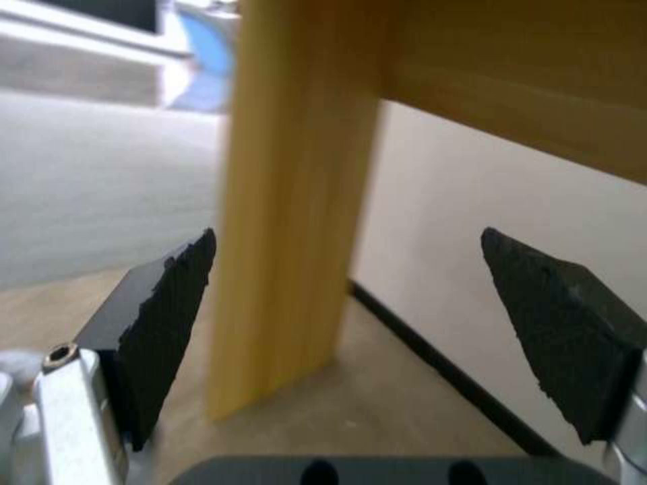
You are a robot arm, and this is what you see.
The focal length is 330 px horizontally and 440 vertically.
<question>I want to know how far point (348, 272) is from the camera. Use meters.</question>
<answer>about 0.903 m</answer>
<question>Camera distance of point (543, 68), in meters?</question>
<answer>about 0.527 m</answer>
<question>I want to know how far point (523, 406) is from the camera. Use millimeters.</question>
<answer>about 852 mm</answer>
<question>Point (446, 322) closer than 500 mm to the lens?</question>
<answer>nope</answer>
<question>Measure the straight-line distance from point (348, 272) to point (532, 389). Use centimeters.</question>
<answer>about 52.2 cm</answer>
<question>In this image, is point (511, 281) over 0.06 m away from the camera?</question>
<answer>yep</answer>
